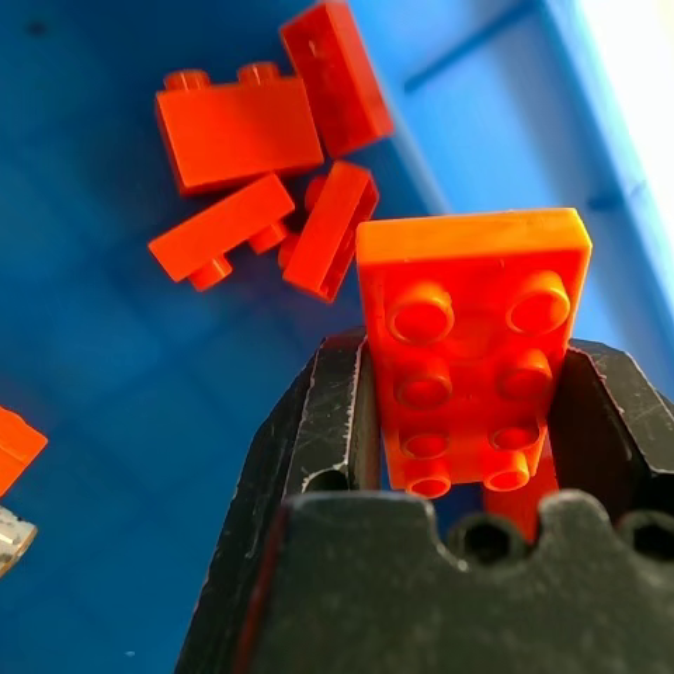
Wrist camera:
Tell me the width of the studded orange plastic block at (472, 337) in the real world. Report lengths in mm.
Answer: 29 millimeters
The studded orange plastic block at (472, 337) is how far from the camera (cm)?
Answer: 8.3 centimeters
